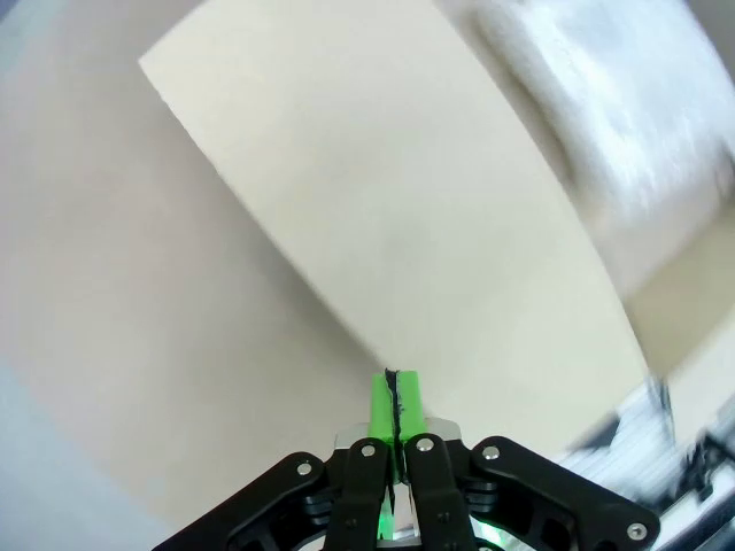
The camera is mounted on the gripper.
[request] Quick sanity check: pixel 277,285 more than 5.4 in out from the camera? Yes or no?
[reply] Yes
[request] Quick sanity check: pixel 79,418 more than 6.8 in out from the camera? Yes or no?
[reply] Yes
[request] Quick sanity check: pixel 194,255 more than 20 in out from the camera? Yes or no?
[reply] No
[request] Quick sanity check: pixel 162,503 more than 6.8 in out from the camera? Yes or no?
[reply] Yes
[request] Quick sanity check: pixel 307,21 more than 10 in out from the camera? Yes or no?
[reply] No
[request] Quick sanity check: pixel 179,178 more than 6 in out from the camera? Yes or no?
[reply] Yes
